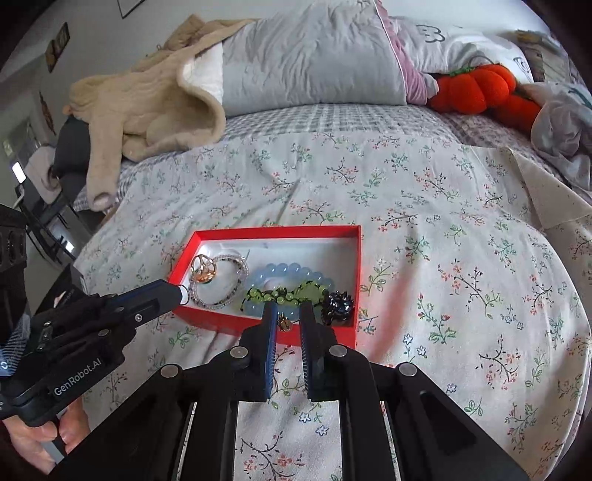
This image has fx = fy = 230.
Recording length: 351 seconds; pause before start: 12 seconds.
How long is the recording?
The recording is 351 seconds long.
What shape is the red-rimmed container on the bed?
It is rectangular.
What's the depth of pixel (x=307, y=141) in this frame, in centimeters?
roughly 39.0 cm
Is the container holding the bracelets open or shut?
Open
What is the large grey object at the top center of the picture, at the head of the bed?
A pillow
